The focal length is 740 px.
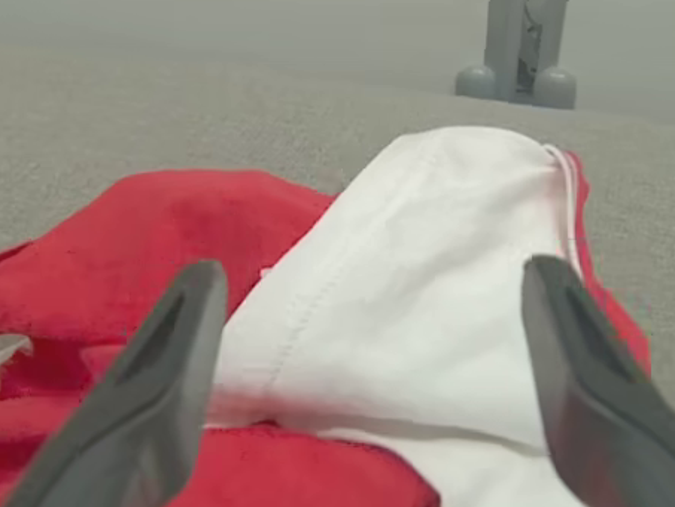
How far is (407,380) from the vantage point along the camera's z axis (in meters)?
0.18

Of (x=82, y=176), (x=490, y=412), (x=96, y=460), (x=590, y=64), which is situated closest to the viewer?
(x=96, y=460)

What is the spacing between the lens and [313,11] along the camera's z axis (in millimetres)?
701

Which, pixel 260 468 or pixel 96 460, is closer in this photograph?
pixel 96 460

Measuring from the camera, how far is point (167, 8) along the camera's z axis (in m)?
0.73

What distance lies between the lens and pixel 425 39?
2.292 feet

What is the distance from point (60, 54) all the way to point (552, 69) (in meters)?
0.45

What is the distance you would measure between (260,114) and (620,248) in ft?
0.67

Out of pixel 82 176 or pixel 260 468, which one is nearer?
pixel 260 468

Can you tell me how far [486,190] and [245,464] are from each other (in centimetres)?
9.4

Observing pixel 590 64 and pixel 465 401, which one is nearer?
pixel 465 401

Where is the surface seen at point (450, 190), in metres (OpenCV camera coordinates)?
(0.031, -0.017, 0.201)

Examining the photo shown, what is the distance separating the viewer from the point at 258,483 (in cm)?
18.1

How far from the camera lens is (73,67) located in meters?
0.46

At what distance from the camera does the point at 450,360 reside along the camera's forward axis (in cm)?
18.6

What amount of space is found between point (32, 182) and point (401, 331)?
0.794 feet

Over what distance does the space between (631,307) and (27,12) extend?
0.71 meters

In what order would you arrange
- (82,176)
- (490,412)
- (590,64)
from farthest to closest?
1. (590,64)
2. (82,176)
3. (490,412)

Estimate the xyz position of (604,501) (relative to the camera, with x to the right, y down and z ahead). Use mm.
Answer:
(28, 26, 81)

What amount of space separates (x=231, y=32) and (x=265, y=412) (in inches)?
23.97

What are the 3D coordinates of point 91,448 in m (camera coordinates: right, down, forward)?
(-0.025, 0.019, 0.078)

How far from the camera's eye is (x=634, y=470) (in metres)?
0.08

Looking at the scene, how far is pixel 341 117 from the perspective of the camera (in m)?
0.41
